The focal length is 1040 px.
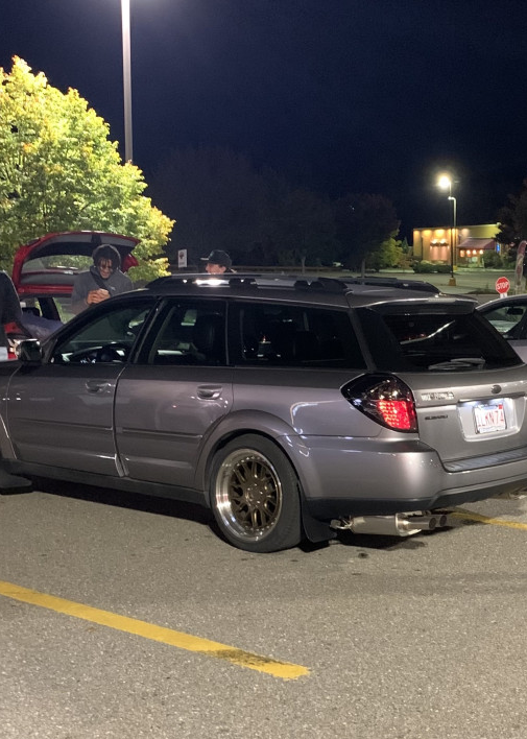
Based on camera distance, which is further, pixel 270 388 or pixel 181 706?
pixel 270 388

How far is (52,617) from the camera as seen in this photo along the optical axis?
16.5 ft

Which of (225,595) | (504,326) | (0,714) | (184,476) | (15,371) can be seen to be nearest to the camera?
(0,714)

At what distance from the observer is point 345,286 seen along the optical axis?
6.49 m

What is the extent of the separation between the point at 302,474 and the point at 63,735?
8.09ft

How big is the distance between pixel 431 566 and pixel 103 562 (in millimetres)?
1879

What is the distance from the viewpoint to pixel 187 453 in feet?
21.1

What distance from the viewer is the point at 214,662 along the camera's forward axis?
444 centimetres

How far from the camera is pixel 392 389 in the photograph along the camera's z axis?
5675 mm

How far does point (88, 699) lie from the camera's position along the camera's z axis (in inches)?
159

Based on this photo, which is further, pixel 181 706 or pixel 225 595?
pixel 225 595

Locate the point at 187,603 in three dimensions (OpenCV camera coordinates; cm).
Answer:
(-38, 118, 522)

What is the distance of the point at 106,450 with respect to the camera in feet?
22.6

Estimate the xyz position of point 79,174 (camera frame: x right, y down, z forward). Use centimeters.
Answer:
(-538, -570, 3079)

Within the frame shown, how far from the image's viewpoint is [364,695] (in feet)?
13.4

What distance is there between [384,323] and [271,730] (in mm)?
2800

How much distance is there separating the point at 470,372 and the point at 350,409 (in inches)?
31.5

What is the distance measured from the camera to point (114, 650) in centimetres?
458

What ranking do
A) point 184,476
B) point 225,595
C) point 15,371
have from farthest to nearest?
point 15,371 → point 184,476 → point 225,595

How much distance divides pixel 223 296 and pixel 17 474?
2.22 meters

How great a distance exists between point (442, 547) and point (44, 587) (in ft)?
7.78

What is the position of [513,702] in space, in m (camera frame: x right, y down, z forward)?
(0.97, 1.30, 4.00)

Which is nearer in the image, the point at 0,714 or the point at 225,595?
the point at 0,714
